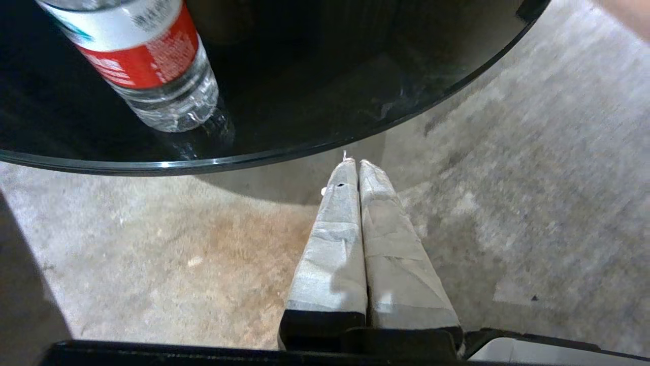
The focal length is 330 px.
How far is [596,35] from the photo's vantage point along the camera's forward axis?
3.013 feet

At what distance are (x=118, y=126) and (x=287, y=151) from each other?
0.441 feet

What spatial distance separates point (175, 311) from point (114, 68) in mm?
556

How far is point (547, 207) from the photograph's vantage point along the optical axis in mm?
735

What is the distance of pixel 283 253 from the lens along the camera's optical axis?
66.7cm

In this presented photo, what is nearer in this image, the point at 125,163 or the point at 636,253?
the point at 125,163

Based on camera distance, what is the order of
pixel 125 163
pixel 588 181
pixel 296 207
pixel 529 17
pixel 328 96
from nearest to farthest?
pixel 125 163, pixel 328 96, pixel 529 17, pixel 296 207, pixel 588 181

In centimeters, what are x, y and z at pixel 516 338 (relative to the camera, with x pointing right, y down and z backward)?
(23.8, 18.5, -40.5)

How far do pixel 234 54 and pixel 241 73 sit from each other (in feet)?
0.075

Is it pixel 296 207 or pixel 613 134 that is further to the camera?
pixel 613 134

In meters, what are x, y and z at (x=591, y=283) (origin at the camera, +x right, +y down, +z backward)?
(0.563, 0.197, -0.687)

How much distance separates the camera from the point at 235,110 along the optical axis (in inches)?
10.60

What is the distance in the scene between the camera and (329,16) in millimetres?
313

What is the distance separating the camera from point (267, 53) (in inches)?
11.54

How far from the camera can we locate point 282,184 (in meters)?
0.714

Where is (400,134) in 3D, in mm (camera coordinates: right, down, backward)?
(178, -128, -771)

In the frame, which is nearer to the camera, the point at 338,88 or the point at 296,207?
the point at 338,88

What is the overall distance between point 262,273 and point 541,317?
569 millimetres

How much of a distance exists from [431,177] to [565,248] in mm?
325

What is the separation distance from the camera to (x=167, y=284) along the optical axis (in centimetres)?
63.4

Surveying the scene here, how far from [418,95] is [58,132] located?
290mm

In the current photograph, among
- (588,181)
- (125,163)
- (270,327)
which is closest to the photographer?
(125,163)

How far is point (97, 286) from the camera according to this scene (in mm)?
624
